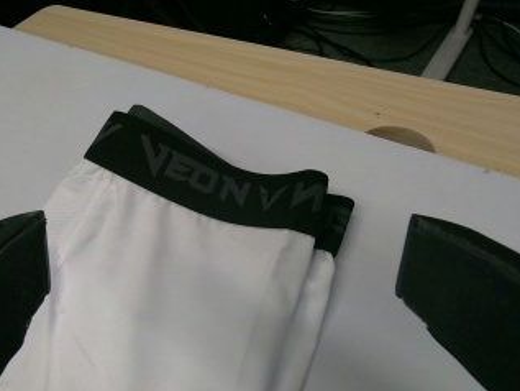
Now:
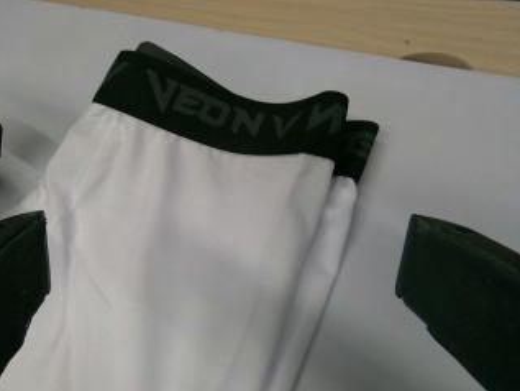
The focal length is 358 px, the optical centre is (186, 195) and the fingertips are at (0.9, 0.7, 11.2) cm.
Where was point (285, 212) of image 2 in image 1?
[270, 285]
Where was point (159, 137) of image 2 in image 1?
[150, 200]
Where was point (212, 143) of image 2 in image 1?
[201, 210]
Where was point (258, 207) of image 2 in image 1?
[243, 276]
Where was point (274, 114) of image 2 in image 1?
[260, 185]
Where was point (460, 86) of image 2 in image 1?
[424, 167]
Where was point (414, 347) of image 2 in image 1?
out of view
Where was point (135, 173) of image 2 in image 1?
[125, 234]
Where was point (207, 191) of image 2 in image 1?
[195, 257]
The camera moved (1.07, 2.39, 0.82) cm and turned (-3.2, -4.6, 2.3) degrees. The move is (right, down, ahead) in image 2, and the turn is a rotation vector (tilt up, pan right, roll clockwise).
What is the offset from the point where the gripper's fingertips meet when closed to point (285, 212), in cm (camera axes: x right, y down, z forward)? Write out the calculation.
Same point in image 1: (270, 285)
Lens distortion: small
With the camera's turn undone = (270, 285) rotated by (3.2, 4.6, -2.3) degrees = (303, 262)
Shift in y = 262 - 212 = 50 px
Pixels from centre = 262 - 195 = 67 px
Depth = (focal length * move down - pixels from centre * move ahead) / shift = (358 * 2.39 - 67 * 0.82) / 50 = (855.62 - 54.94) / 50 = 800.68 / 50 = 16.0 cm
Right of the camera = (x - centre x) * depth / focal length = (285 - 186) * 16.0 / 358 = 4.4 cm
Down from the camera = (y - centre y) * depth / focal length = (212 - 195) * 16.0 / 358 = 0.8 cm
Offset = (right, down, depth) - fingertips = (4.4, 0.8, 16.0) - (0.9, 0.7, 11.2) = (3.5, 0.1, 4.8) cm
Between the fingers? no
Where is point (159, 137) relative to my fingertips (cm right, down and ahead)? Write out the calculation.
Same point in image 1: (150, 200)
Lens distortion: small
With the camera's turn undone = (150, 200) rotated by (3.2, 4.6, -2.3) degrees = (179, 181)
Shift in y = 181 - 137 = 44 px
Pixels from centre = 181 - 195 = -14 px
Depth = (focal length * move down - pixels from centre * move ahead) / shift = (358 * 2.39 - (-14) * 0.82) / 44 = (855.62 - (-11.48)) / 44 = 867.1 / 44 = 19.7 cm
Right of the camera = (x - centre x) * depth / focal length = (159 - 186) * 19.7 / 358 = -1.5 cm
Down from the camera = (y - centre y) * depth / focal length = (137 - 195) * 19.7 / 358 = -3.2 cm
Offset = (right, down, depth) - fingertips = (-1.5, -3.2, 19.7) - (0.9, 0.7, 11.2) = (-2.4, -3.9, 8.5) cm
Between the fingers? no
